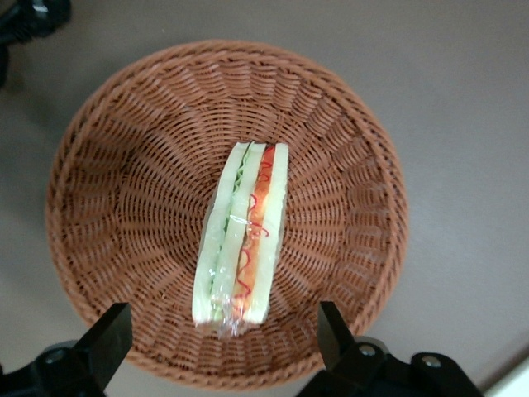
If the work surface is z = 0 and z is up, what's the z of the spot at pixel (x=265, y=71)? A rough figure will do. It's 43 millimeters up.
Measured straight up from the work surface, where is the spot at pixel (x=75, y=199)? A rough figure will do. Its height is 43 millimeters.
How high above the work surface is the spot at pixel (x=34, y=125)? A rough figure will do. Its height is 0 millimeters.
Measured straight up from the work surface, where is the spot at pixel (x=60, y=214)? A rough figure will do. It's 53 millimeters up.
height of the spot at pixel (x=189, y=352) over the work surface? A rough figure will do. It's 38 millimeters up.
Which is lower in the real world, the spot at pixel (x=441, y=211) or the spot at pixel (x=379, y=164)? The spot at pixel (x=441, y=211) is lower.
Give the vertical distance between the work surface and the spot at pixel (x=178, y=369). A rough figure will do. It's 52 millimeters up.
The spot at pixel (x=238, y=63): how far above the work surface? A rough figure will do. Its height is 45 millimeters.
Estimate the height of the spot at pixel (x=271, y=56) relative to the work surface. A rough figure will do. Its height is 53 millimeters.
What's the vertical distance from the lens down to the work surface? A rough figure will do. It's 307 millimeters up.
